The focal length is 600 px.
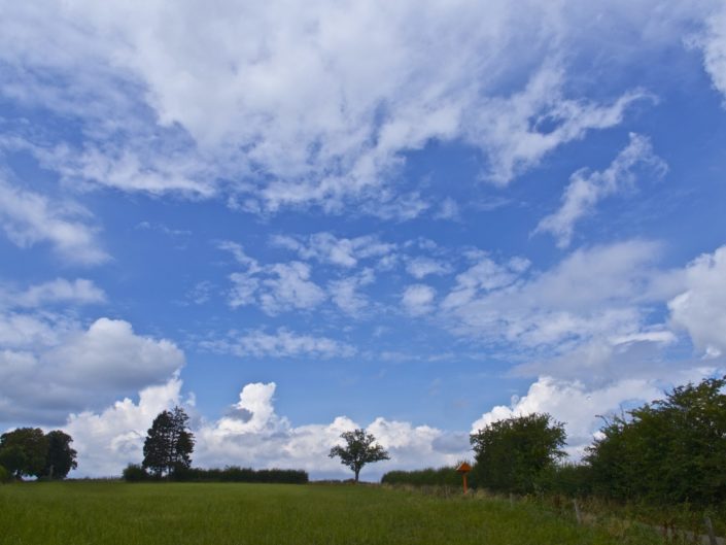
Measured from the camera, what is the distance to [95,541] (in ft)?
47.3

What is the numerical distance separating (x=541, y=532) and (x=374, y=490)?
124 feet

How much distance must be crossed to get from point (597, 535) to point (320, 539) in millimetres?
7538

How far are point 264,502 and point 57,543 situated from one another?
1579 centimetres

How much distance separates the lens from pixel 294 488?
57.4m

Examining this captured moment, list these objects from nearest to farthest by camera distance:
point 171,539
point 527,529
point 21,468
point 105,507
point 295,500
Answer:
point 171,539, point 527,529, point 105,507, point 295,500, point 21,468

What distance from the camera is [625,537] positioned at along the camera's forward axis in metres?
16.0

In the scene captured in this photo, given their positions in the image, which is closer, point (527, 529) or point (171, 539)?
point (171, 539)

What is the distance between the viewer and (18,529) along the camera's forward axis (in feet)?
50.1

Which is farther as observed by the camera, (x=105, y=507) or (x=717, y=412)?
(x=105, y=507)

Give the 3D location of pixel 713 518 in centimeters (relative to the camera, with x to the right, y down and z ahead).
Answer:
(974, 685, 1672)

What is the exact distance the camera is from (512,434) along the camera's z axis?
34.5 meters

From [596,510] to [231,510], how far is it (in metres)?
13.3

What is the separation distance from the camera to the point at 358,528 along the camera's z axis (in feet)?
58.2

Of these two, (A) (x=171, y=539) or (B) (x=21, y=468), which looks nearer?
(A) (x=171, y=539)

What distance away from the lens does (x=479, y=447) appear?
40.1 m

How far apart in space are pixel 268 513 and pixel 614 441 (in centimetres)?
1334

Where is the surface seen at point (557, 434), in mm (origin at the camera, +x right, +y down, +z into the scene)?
(10818, 8986, 33406)

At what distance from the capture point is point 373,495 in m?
42.8

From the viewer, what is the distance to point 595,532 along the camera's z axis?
1683 cm

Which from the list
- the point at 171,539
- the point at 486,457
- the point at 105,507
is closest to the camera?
the point at 171,539

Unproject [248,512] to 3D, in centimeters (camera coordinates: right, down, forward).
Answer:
(-424, 889, 2228)

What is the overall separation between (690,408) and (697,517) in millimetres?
3329
